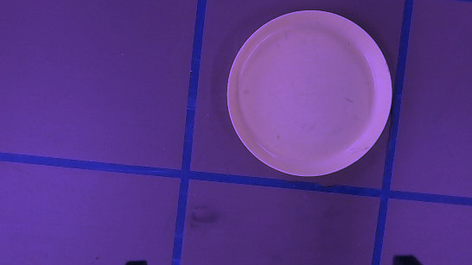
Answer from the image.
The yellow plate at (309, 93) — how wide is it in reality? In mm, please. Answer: 186 mm
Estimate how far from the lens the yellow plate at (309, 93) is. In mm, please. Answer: 460 mm
